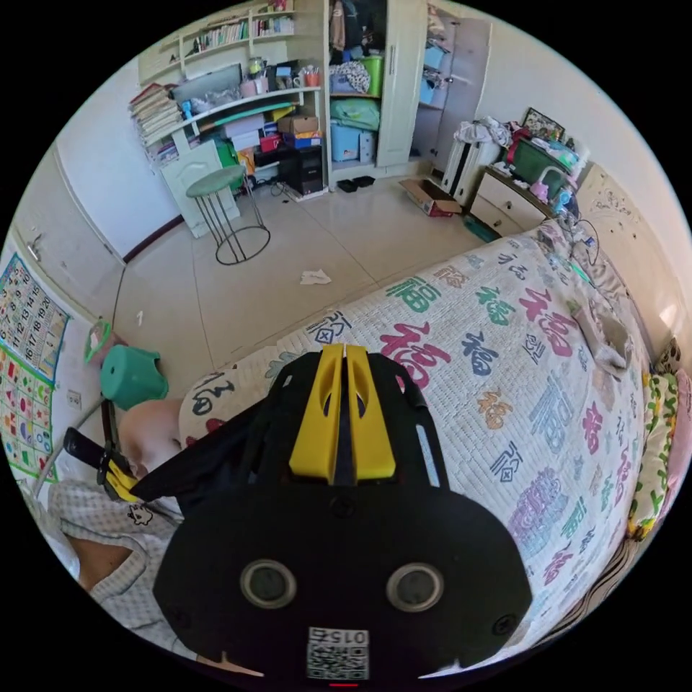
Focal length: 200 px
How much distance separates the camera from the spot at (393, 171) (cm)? About 174.7 cm
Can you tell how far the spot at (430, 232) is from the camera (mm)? About 1407 mm
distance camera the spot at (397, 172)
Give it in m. About 1.778 m
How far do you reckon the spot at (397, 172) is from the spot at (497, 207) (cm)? About 129.2 cm
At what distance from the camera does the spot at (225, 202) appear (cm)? About 132.5 cm
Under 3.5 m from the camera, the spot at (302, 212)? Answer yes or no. Yes
